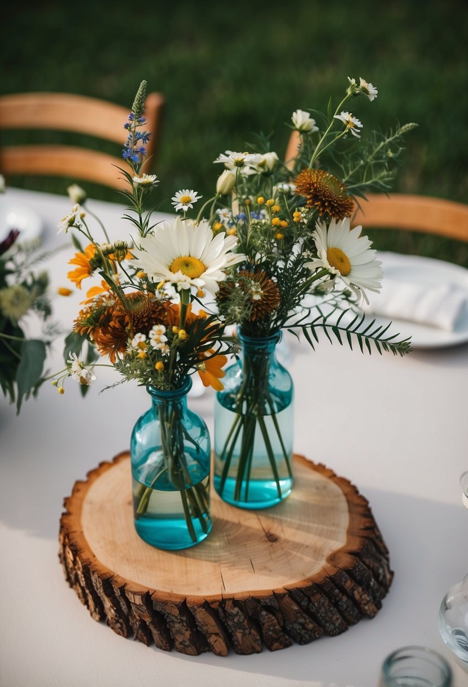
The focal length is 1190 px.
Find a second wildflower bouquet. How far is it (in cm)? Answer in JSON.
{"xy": [292, 277], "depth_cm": 96.8}
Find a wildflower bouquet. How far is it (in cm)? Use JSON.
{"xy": [153, 333], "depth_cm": 90.4}
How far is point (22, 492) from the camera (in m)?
1.17
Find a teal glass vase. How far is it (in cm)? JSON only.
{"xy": [254, 427], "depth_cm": 106.3}
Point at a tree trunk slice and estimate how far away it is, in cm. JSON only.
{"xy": [229, 568], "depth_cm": 104.4}
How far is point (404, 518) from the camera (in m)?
1.14
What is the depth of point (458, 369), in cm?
134.4
